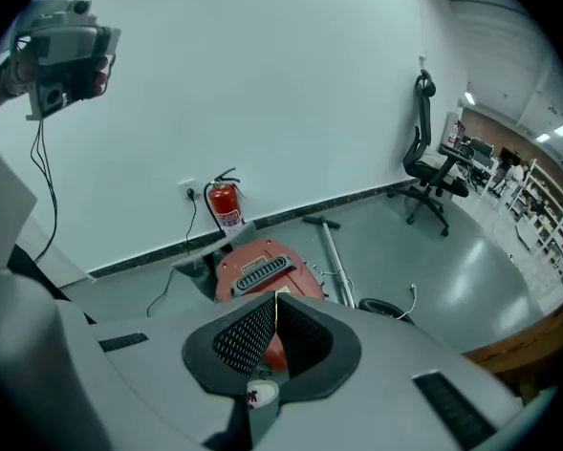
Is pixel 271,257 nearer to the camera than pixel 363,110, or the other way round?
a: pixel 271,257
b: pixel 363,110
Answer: a
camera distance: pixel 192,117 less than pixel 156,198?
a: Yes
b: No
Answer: a
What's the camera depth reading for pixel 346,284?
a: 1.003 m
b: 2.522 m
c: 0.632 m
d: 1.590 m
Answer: c
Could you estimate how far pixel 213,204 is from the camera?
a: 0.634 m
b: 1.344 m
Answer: a
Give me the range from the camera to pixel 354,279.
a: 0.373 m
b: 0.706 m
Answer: b
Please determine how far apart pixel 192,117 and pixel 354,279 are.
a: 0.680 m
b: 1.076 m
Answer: b
